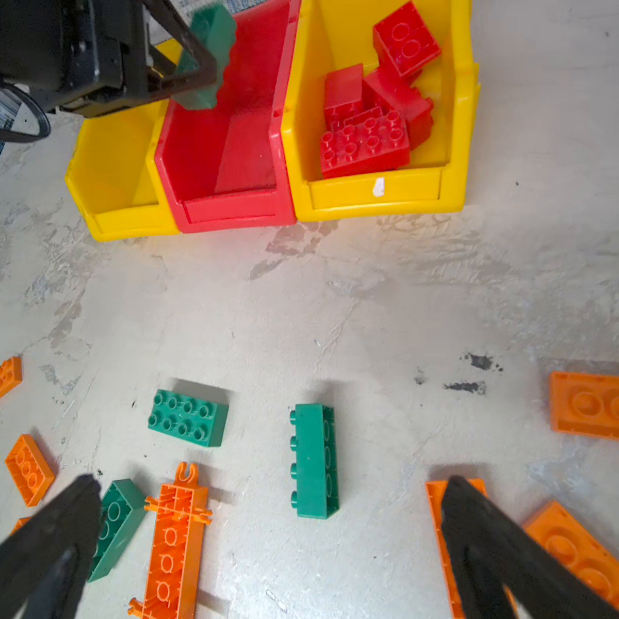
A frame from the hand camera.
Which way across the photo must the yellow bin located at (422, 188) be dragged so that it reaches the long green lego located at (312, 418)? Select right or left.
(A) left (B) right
(A)
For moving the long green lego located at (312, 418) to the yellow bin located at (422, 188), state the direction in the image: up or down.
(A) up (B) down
(A)
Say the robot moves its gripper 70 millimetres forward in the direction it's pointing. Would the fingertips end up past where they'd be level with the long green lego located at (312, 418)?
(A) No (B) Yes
(A)
